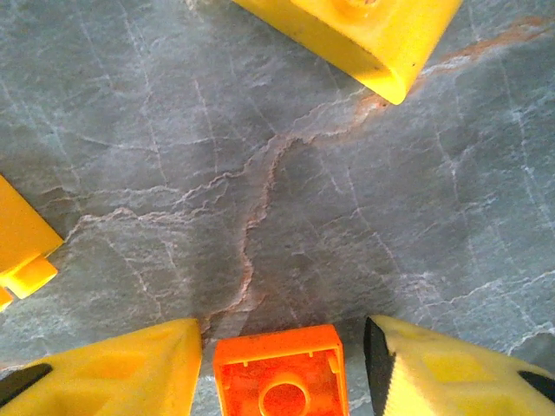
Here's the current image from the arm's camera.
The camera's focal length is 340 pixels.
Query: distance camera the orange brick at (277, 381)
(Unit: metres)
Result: Around 0.085 m.
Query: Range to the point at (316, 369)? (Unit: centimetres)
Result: Around 8.7 cm.
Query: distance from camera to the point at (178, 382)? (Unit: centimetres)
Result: Around 8.0 cm.
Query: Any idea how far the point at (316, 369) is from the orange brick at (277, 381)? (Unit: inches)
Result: Around 0.4 in.
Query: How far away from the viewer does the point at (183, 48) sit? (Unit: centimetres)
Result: Around 8.2 cm.
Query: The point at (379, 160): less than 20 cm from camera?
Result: Yes.
